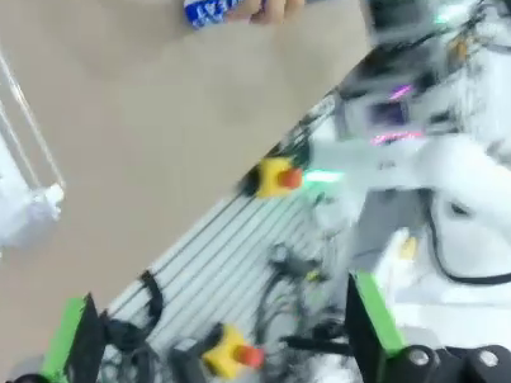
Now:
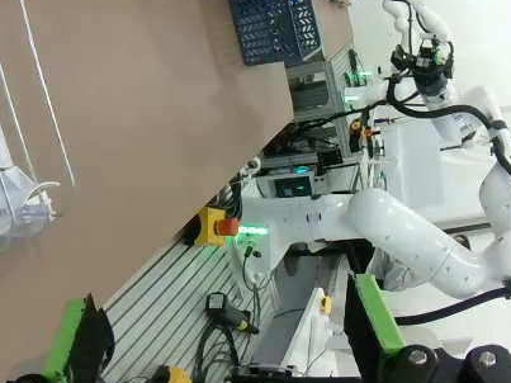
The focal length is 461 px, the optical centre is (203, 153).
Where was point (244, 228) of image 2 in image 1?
[314, 175]
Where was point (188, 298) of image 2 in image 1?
[250, 251]
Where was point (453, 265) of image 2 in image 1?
out of view
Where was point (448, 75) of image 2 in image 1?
out of view
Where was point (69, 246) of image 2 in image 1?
[86, 233]
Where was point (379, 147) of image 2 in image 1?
[478, 68]
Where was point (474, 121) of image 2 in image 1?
out of view
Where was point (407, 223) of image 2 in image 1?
[484, 177]
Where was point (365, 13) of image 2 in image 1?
out of view
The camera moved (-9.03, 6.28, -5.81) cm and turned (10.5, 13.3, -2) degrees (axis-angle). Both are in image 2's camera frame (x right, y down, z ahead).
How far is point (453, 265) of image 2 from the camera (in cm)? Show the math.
Same point in image 1: out of view, so can't triangulate
Depth ≈ 85.4 cm
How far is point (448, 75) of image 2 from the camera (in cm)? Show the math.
Same point in image 1: out of view, so can't triangulate
Depth ≈ 96.1 cm
